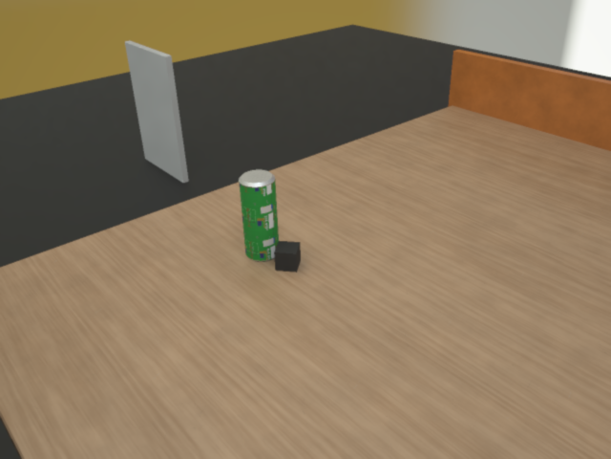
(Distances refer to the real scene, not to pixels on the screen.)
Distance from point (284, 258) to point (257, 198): 10 centimeters
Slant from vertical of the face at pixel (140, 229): 90°
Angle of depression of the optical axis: 30°
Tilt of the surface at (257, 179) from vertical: 88°
